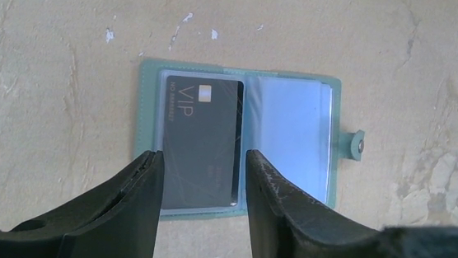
Q1. How much farther forward along the gripper's axis is the thin black credit card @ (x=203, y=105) than the fingertips, in centimeters? Answer in a sentence.
A1. That'd be 7.2 cm.

Q2. Exercise: find the lateral displacement from the fingertips to the thin black credit card. (Unit: centimeters) Reply in plain English.
A2. For the thin black credit card: 0.5 cm to the left.

